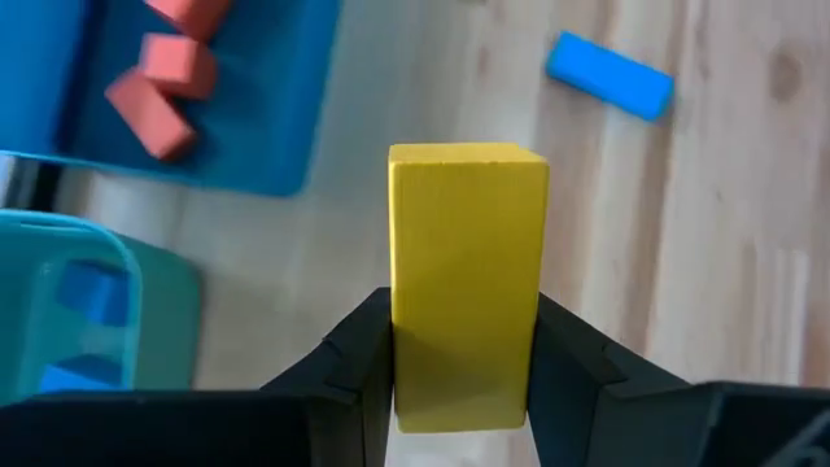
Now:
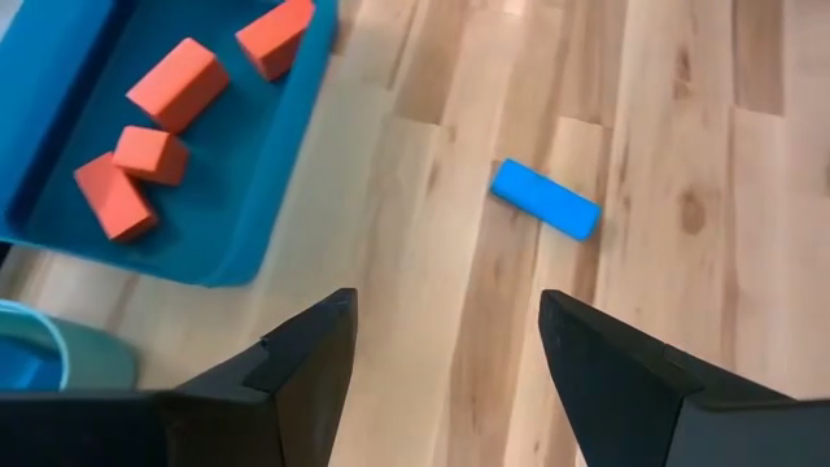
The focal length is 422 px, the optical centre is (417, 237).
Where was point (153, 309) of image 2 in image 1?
[207, 225]
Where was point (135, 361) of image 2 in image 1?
[199, 280]
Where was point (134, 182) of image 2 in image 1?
[166, 97]
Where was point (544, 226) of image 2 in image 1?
[608, 107]
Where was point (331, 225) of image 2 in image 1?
[375, 125]
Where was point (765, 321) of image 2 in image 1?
out of view
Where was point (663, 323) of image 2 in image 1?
[746, 203]
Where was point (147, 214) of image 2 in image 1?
[185, 130]
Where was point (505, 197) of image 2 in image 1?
[563, 79]
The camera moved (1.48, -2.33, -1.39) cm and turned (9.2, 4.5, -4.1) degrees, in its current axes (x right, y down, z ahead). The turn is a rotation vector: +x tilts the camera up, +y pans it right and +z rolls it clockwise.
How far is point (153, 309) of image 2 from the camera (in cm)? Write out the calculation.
In image 1: (207, 225)
Lens distortion: small
Corrected for the turn = (207, 225) rotated by (-9.2, -4.5, 4.1) degrees = (162, 277)
Parallax in y = 277 − 309 = -32 px
Pixels from centre = 277 − 237 = 40 px
Depth = (focal length × move down − pixels from centre × move ahead) ÷ parallax = (422 × (-2.33) − 40 × (-1.39)) ÷ (-32) = (-983.26 − (-55.6)) ÷ (-32) = -927.66 ÷ (-32) = 29.0 cm
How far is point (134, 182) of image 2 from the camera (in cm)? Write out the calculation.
In image 1: (166, 97)
Lens distortion: small
Corrected for the turn = (166, 97) rotated by (-9.2, -4.5, 4.1) degrees = (140, 145)
Parallax in y = 145 − 182 = -37 px
Pixels from centre = 145 − 237 = -92 px
Depth = (focal length × move down − pixels from centre × move ahead) ÷ parallax = (422 × (-2.33) − (-92) × (-1.39)) ÷ (-37) = (-983.26 − 127.88) ÷ (-37) = -1111.14 ÷ (-37) = 30.0 cm
